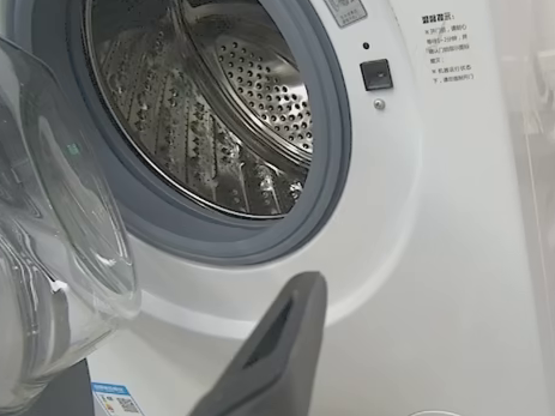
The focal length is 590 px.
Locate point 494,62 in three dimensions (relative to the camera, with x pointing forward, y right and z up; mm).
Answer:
(356, 134, 92)

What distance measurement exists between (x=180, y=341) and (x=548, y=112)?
17.19 inches

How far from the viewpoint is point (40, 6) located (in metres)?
0.547

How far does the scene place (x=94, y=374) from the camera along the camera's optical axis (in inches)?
30.73

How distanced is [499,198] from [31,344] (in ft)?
0.973

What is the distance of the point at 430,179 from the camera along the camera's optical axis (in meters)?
0.420

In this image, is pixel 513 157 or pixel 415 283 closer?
pixel 513 157

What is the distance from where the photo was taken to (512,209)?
0.400 meters

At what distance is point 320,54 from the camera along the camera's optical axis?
16.78 inches

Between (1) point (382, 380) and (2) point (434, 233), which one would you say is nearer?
(2) point (434, 233)

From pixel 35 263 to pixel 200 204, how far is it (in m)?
0.294

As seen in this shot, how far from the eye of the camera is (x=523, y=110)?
39.3 centimetres

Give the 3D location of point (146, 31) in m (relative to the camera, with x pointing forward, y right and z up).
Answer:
(0.737, -0.149, 0.204)

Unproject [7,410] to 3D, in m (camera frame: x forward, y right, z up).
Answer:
(0.355, -0.140, -0.107)

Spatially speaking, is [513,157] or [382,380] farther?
[382,380]

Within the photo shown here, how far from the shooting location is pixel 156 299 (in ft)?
2.151

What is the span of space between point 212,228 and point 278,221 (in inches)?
3.29

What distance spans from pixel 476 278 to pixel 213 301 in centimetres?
28.5

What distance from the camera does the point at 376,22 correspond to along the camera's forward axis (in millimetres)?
395

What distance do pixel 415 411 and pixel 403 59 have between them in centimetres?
33.9

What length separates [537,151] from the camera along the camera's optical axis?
0.434 meters
